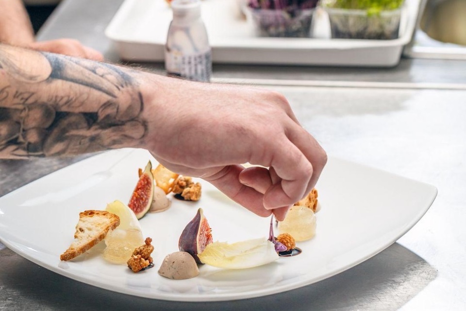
**Question:** The fig slice at pixel x=142, y=193 length?
**Answer:** About 0.054 meters.

**Question:** So how far away from us is the slice of toasted bread at pixel x=90, y=232 in this picture?
**Answer:** Its depth is about 0.782 meters.

**Question:** is the slice of toasted bread at pixel x=90, y=232 thinner than 0.014 meters across
Answer yes or no.
**Answer:** no

